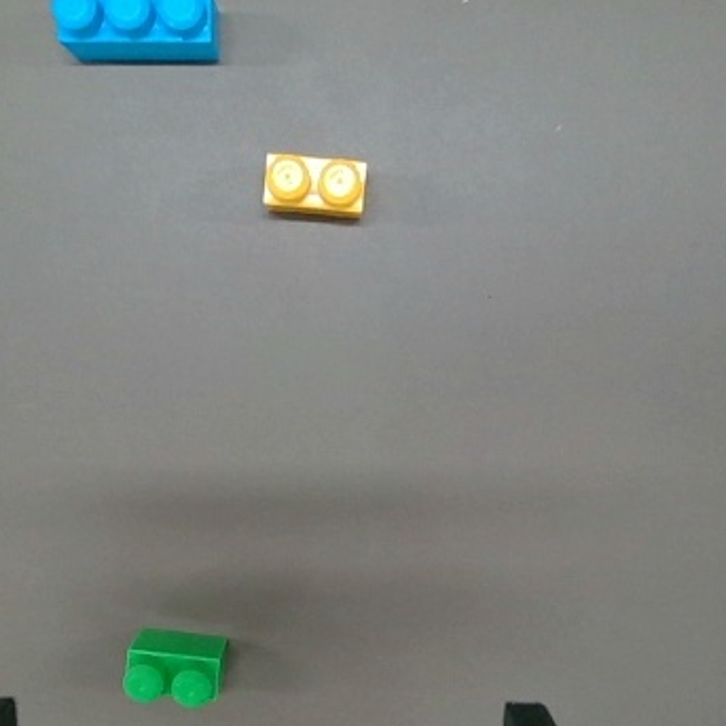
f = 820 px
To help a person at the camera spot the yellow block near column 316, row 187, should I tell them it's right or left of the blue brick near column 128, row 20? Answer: right
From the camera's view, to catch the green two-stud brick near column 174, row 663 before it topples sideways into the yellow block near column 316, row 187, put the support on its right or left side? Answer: right
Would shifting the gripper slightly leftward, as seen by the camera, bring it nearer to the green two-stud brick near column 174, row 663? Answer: yes
